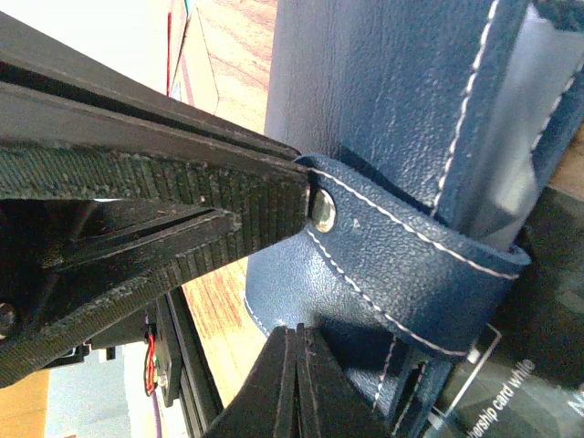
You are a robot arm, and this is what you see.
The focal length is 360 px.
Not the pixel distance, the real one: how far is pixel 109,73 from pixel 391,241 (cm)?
around 6.2 centimetres
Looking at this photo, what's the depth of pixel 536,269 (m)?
around 0.062 metres
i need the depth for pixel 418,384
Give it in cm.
around 7.5 centimetres
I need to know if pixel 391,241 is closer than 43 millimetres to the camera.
nope
